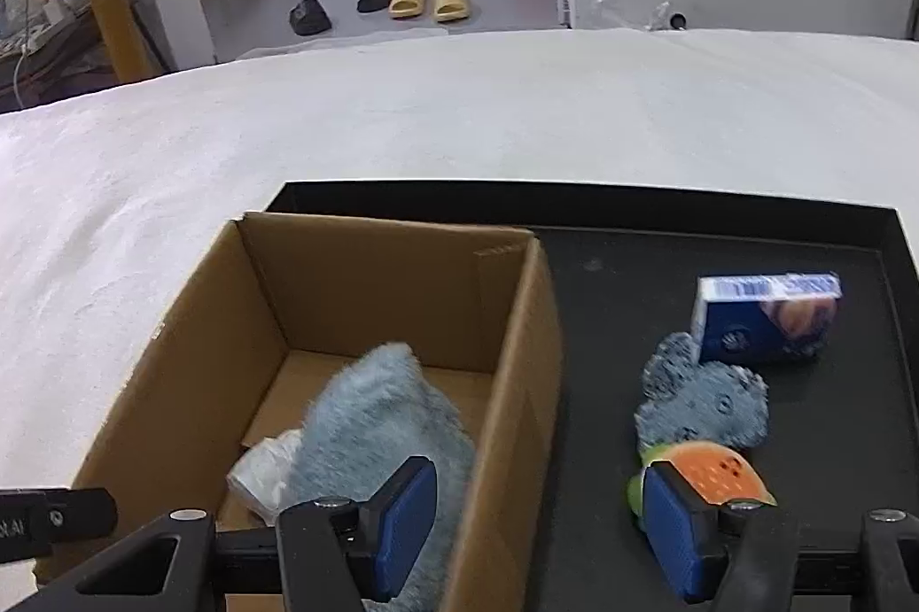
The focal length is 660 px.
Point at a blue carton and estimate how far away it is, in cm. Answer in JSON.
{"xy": [752, 319], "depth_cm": 28.3}
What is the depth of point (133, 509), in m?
0.201
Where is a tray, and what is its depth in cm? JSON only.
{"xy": [861, 423], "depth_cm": 28.0}
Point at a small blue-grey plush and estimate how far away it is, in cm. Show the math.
Location: (694, 399)
Edge pixels: (644, 392), (766, 389)
Apparent size = √((766 - 644)² + (392 - 389)²) = 122 px
Real size ≈ 5.4 cm
Depth = focal length × real size / apparent size = 660 × 5.4 / 122 = 29.2 cm
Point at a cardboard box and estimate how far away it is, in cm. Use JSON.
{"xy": [285, 299], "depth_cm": 29.3}
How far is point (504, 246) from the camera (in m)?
0.254
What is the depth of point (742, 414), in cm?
27.3
